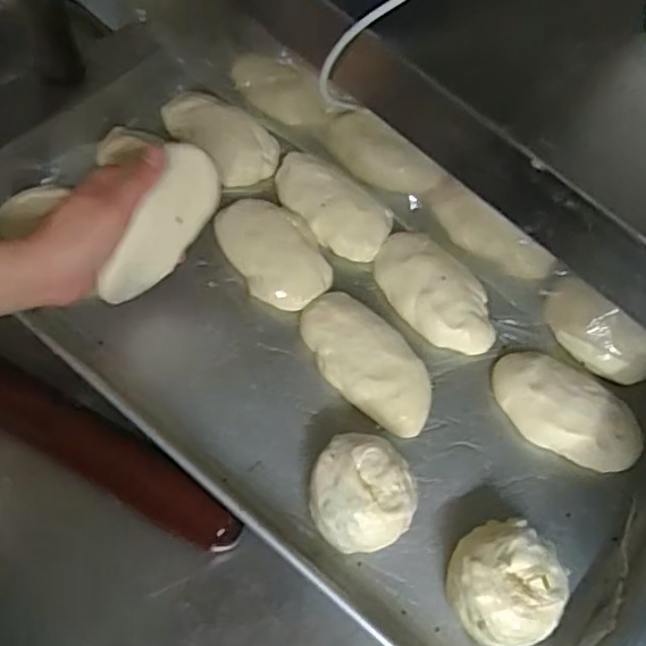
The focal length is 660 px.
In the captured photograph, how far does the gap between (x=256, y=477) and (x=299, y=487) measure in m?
0.033

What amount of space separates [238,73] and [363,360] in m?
0.319

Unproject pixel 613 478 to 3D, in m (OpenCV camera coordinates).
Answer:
(0.225, 0.121, 0.509)

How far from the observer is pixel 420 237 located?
1.899ft

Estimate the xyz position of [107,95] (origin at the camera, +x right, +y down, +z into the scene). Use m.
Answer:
(-0.194, -0.205, 0.598)

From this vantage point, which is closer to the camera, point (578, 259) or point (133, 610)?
point (578, 259)

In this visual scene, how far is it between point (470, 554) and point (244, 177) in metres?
0.383

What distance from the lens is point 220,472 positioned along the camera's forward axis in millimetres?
481

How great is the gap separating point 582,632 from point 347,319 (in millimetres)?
274

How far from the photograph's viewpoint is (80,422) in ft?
1.556

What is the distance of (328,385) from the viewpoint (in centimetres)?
52.4

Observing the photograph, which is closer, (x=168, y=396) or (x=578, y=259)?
(x=578, y=259)

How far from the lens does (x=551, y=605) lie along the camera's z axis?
0.415 metres

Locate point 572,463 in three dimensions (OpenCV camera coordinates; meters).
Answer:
(0.194, 0.109, 0.511)

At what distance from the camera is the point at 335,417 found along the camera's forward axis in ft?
1.699

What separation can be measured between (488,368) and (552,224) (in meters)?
0.281

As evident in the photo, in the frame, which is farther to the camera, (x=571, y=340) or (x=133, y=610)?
(x=571, y=340)

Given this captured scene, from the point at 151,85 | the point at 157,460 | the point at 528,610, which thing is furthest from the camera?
the point at 151,85

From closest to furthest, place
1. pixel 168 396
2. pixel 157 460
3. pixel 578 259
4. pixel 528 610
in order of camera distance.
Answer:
pixel 578 259 → pixel 528 610 → pixel 157 460 → pixel 168 396

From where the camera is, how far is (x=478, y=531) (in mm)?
451

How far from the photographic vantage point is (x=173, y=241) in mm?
481

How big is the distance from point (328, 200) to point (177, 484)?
272 mm

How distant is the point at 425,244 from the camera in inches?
22.47
